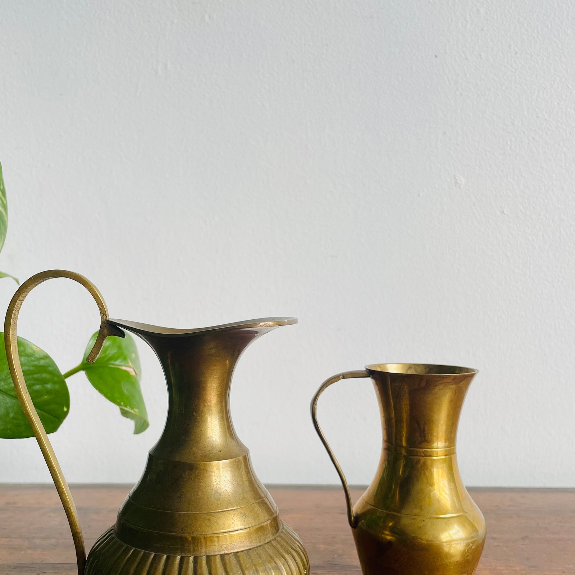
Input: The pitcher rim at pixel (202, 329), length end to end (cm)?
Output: It's about 6.8 cm long.
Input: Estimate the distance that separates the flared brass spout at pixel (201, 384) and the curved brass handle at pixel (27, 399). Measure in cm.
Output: Around 6.6 cm.
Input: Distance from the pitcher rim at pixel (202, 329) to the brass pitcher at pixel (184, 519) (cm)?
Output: Best guess: 7.2 cm.
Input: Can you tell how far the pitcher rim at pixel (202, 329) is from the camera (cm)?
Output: The camera is 30.4 cm from the pitcher rim at pixel (202, 329).
